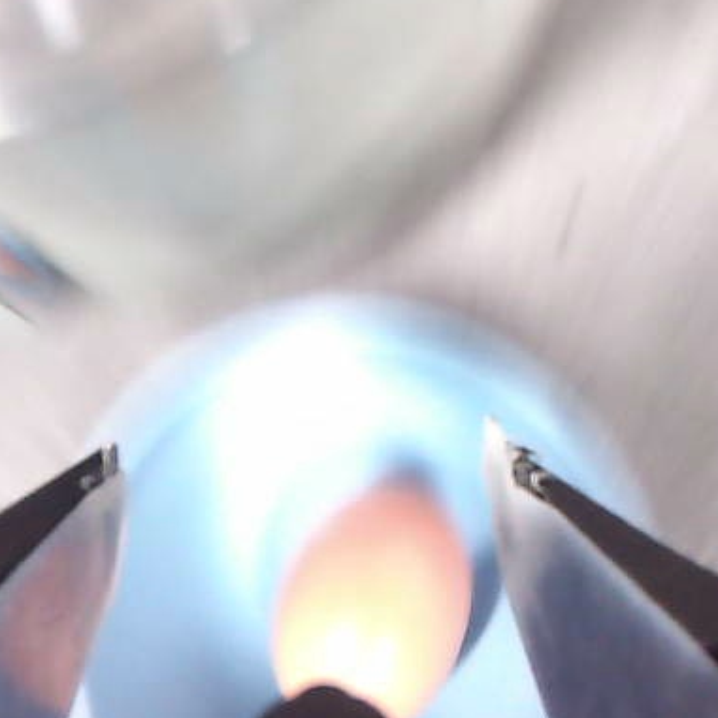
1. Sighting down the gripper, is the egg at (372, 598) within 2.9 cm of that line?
no
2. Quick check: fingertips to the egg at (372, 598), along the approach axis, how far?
2.7 cm
